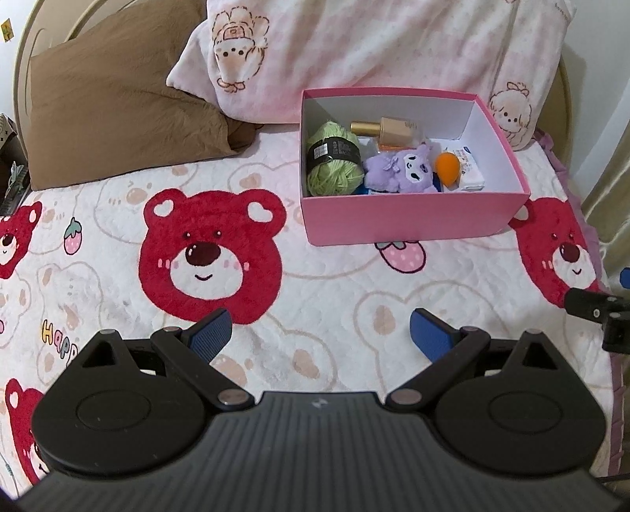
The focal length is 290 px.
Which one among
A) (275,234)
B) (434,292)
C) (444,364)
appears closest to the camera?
(444,364)

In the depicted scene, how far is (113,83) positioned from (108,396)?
1.856ft

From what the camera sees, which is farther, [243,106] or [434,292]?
[243,106]

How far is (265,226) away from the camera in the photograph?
1.352ft

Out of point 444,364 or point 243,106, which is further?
point 243,106

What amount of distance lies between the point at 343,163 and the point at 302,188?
0.083m

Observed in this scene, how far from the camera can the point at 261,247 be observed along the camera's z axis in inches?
15.59

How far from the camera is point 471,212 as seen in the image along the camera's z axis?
1.058 ft

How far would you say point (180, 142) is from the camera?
0.439m

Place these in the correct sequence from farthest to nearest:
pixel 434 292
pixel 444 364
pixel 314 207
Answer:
1. pixel 434 292
2. pixel 314 207
3. pixel 444 364

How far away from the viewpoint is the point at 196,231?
0.411 meters

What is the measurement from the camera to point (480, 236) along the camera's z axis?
0.380m

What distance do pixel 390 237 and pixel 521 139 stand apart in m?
0.349

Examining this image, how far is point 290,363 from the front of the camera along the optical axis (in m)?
0.318

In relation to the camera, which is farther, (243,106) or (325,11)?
(243,106)

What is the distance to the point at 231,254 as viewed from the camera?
392mm

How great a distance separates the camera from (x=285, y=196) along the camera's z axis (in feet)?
1.422

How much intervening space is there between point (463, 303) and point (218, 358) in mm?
314

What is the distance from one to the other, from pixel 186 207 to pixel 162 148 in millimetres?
125

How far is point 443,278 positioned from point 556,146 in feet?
2.155

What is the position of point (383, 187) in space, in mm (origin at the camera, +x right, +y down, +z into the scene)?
(89, -74, 386)

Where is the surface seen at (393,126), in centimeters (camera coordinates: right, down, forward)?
(11.3, -17.2, 40.3)

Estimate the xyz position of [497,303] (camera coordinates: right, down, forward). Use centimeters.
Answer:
(24.1, 8.2, 33.4)
